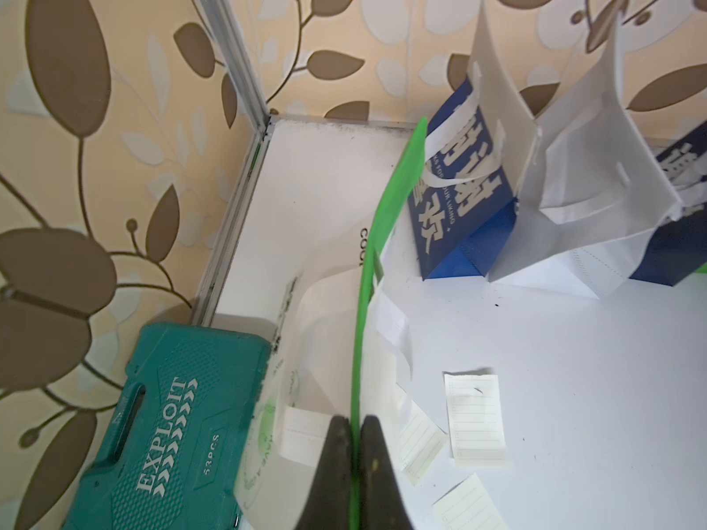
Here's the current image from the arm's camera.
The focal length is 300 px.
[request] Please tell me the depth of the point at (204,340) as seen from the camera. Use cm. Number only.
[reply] 39.6
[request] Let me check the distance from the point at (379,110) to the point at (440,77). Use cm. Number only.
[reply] 13.0
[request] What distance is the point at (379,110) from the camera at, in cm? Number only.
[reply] 61.1
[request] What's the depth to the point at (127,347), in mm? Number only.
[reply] 396
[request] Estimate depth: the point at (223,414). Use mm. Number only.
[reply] 364
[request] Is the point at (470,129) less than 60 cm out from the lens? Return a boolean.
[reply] true
